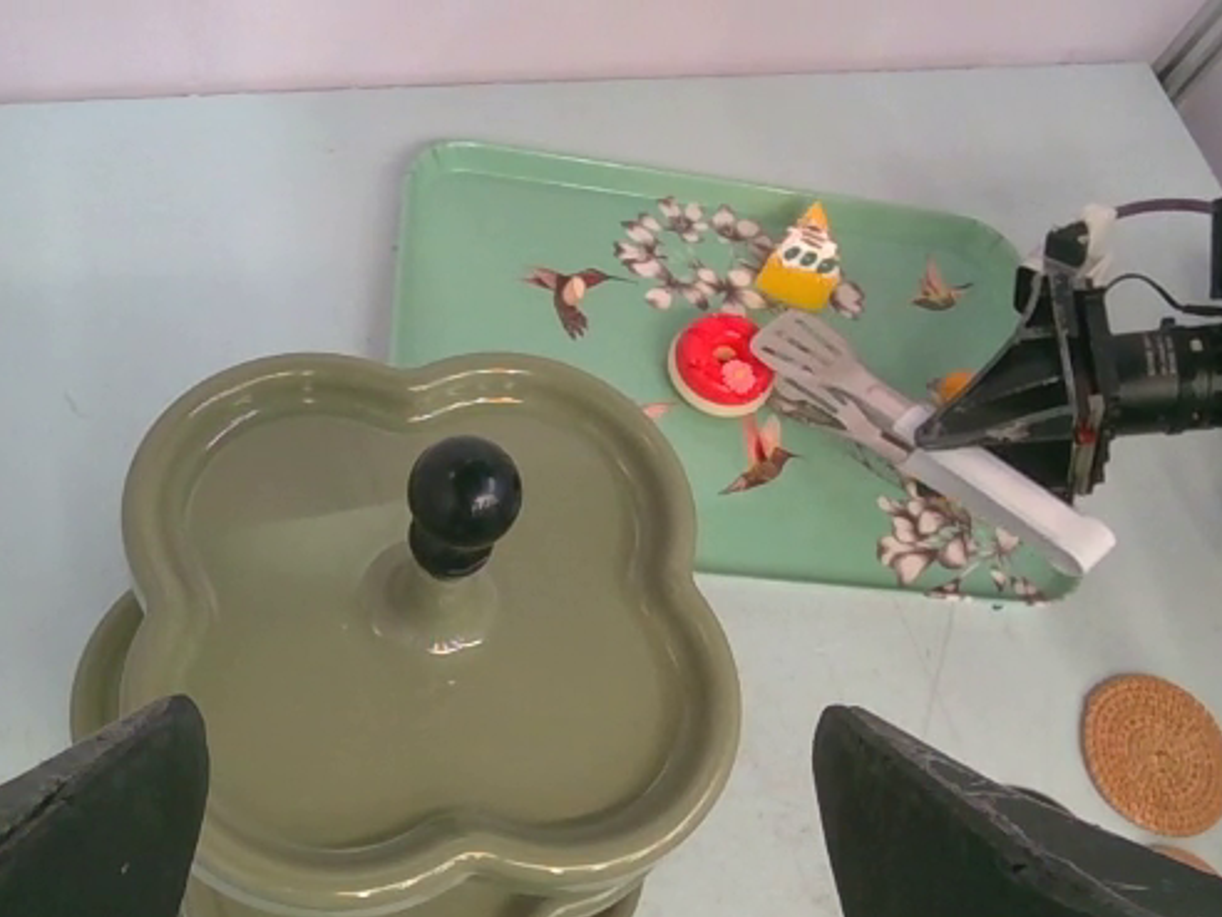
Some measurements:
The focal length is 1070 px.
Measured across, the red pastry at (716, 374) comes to 5 centimeters.
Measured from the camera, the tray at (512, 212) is 72 centimeters away.
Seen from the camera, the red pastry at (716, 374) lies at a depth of 67 centimeters.
